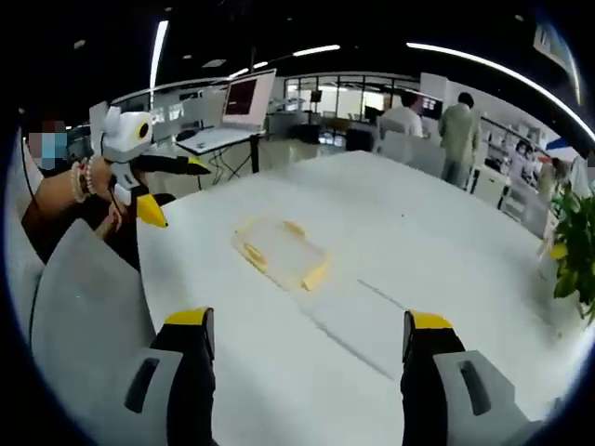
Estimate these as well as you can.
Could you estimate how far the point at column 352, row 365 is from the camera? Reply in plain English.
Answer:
About 7.5 inches from the camera.
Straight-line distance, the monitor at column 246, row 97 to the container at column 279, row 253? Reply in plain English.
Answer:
I get 26.3 inches.
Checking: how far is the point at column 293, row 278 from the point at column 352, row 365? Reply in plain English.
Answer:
I get 6.4 inches.
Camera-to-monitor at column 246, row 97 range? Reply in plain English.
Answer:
Around 25.4 inches.
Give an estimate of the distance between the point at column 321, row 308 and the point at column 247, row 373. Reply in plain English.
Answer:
The distance is about 5.4 inches.
